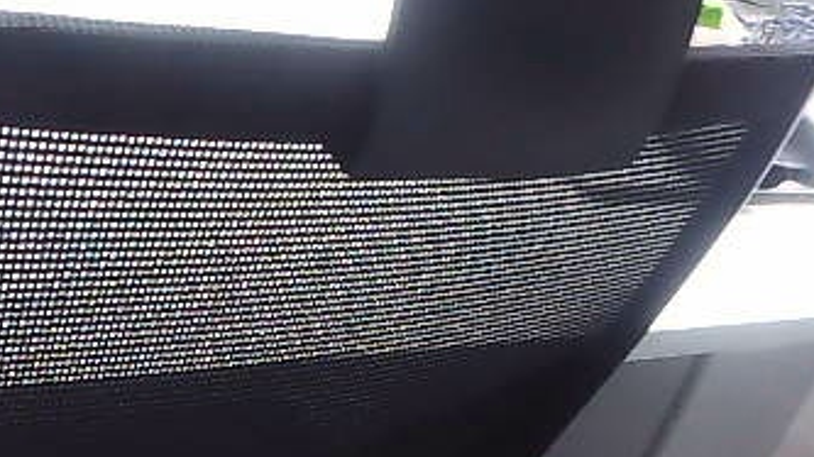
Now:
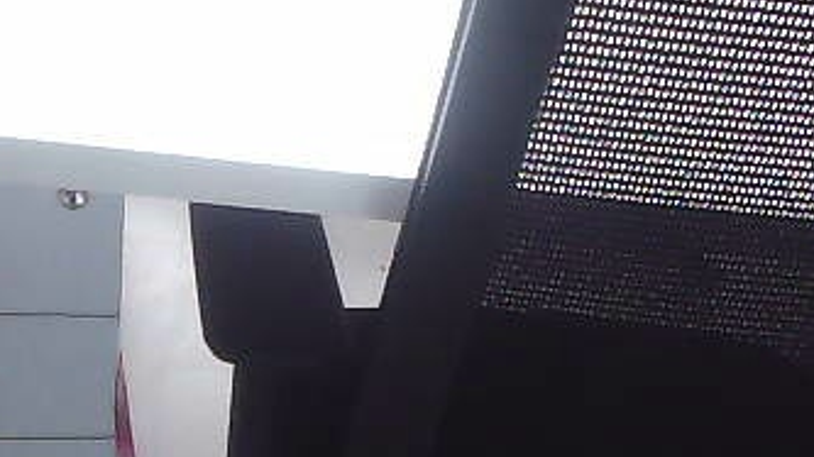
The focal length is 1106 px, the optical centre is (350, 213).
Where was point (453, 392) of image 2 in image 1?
out of view
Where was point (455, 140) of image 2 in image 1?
out of view
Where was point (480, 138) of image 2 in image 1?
out of view
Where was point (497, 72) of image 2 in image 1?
out of view
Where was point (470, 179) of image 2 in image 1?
out of view
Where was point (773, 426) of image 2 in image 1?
out of view
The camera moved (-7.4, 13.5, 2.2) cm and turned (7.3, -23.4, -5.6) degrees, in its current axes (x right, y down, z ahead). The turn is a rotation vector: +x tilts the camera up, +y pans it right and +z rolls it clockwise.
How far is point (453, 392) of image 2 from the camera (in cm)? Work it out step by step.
Match in image 1: out of view, so can't triangulate
Depth ≈ 52.7 cm
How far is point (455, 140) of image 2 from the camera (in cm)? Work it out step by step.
Match in image 1: out of view, so can't triangulate
Depth ≈ 43.4 cm
